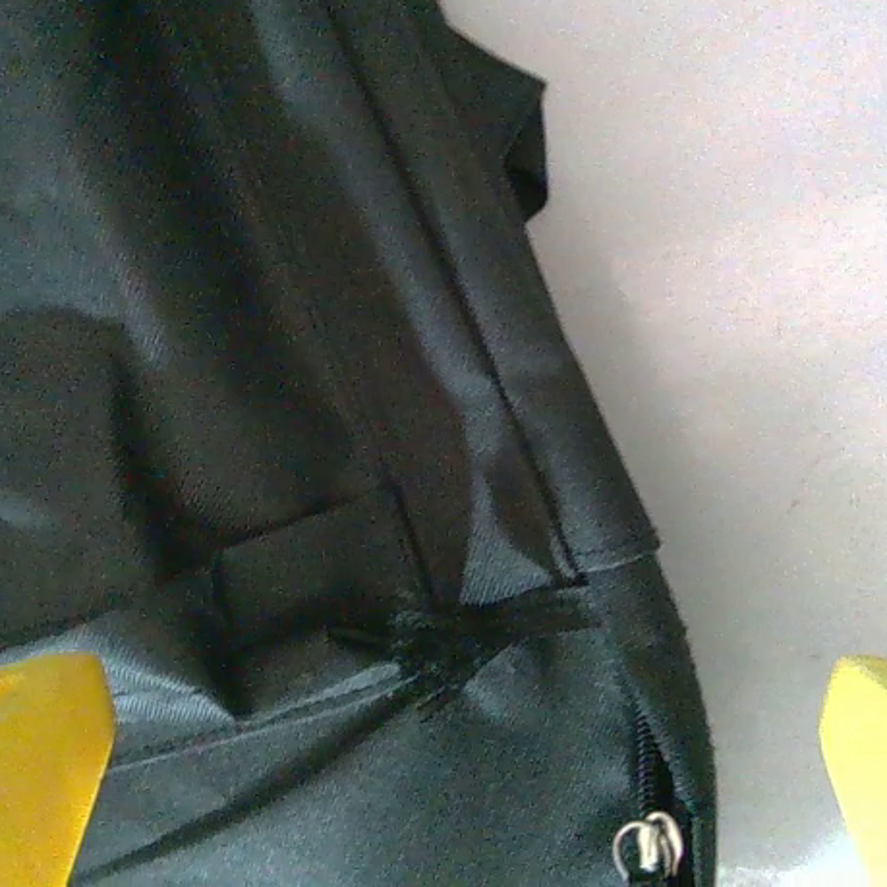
If you stood in front of the camera facing into its lens, which hand would be on the side of the bag at (221, 412): right or left?
Right
If this photo were mirrored side-to-side, on which side of centre would the zipper at (656, 849) be: right or left?
Left
If the photo were rotated 360 degrees, which side would the zipper at (656, 849) end up on, left or right?
Right
